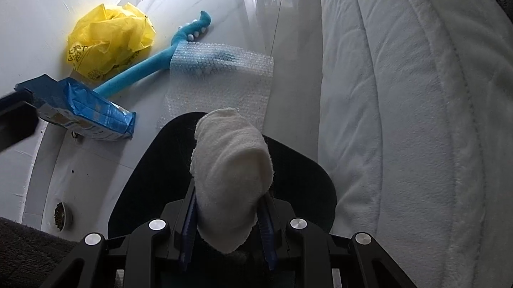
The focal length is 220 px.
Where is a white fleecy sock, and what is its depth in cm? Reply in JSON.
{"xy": [231, 167], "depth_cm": 8.6}
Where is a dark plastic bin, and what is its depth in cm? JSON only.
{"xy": [313, 181], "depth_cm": 20.1}
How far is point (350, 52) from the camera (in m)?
0.177
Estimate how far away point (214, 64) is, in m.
0.594
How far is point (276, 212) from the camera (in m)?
0.085
